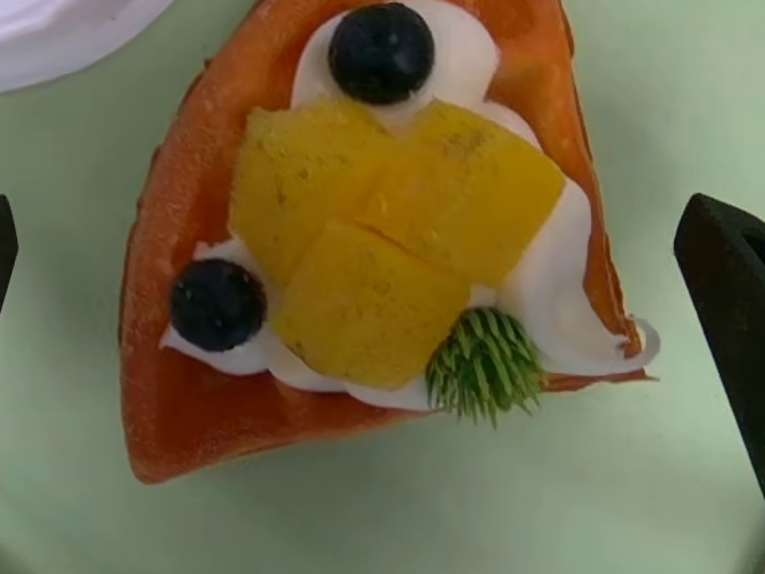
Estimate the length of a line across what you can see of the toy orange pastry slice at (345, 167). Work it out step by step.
Real span ≈ 6.6 cm
Opposite edges: (136, 215), (581, 114)
Apparent span = √((581 - 136)² + (215 - 114)²) = 456 px
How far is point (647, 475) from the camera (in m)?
0.163
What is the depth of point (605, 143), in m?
0.158
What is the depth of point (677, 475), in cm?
16.3
